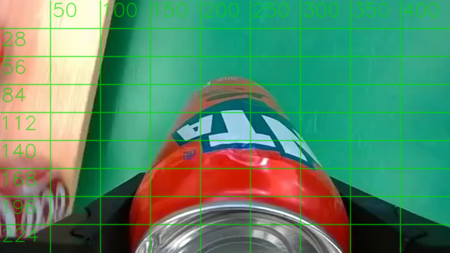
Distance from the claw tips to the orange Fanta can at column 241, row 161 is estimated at 49 mm.
